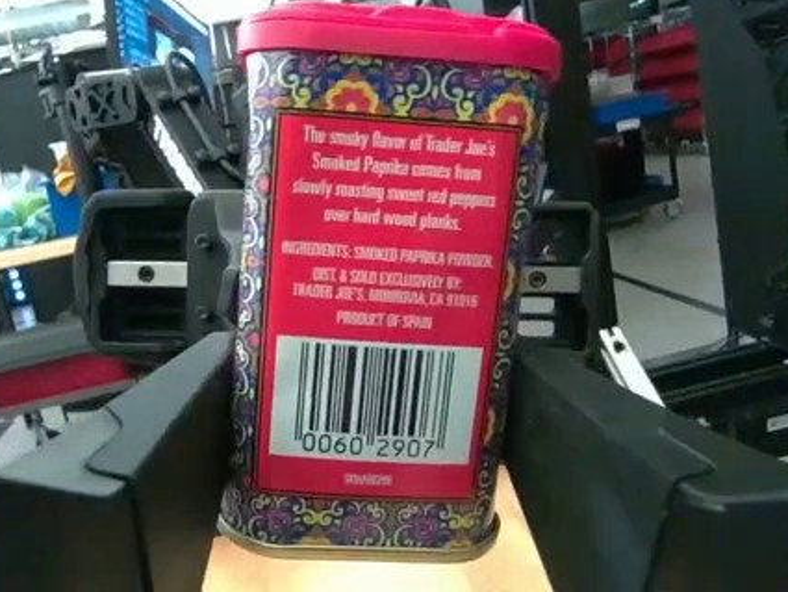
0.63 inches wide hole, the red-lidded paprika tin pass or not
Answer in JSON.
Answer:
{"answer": false}
